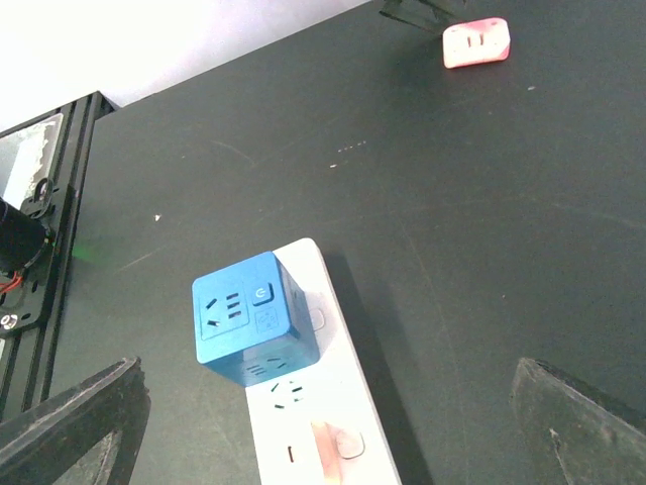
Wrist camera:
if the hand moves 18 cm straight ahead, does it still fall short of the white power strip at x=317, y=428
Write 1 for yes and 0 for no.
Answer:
0
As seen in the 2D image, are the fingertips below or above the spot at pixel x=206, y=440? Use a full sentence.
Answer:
In the 2D image, the fingertips are above the spot at pixel x=206, y=440.
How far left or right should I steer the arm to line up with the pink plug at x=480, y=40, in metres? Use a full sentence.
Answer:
The side-to-side move that centers the gripper on the pink plug at x=480, y=40 is 0.160 m to the right.
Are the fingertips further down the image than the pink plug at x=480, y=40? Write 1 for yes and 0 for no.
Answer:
1.
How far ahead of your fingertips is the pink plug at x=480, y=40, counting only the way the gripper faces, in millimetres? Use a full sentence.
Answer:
Depth-wise, along the approach, the pink plug at x=480, y=40 lies in front of the fingers by 393 mm.
